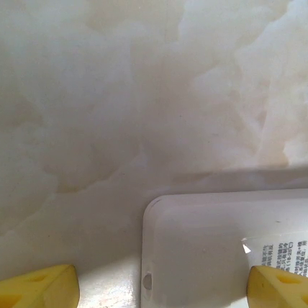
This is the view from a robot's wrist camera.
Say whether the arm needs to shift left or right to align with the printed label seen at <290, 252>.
right
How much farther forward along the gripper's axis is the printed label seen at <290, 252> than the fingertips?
0.3 inches
